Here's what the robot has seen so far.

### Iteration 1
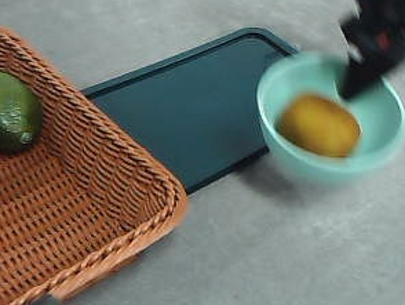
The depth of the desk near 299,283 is 0.48 m.
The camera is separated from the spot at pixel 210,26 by 0.74 m.

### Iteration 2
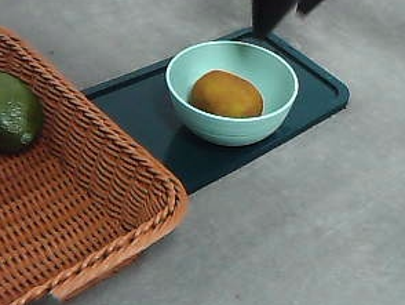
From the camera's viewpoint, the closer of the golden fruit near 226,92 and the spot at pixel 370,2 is the golden fruit near 226,92.
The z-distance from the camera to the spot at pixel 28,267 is 0.48 m.
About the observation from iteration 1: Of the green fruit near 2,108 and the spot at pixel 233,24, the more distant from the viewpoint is the spot at pixel 233,24.

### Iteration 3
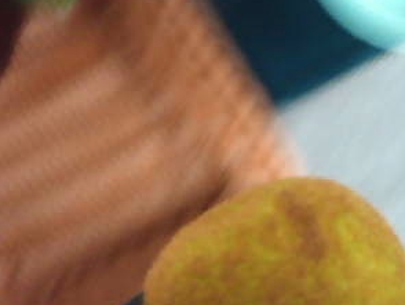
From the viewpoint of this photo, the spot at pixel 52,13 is 0.36 m away.
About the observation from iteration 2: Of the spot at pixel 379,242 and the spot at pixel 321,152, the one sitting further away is the spot at pixel 321,152.
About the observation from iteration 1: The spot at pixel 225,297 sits 0.47 m from the camera.
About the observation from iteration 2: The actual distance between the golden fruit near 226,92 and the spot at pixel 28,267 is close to 0.22 m.
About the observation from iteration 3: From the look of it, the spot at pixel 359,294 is 0.10 m from the camera.
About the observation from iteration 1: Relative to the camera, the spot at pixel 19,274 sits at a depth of 0.47 m.
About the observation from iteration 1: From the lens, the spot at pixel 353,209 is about 0.54 m away.
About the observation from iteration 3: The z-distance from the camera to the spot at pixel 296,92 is 0.35 m.
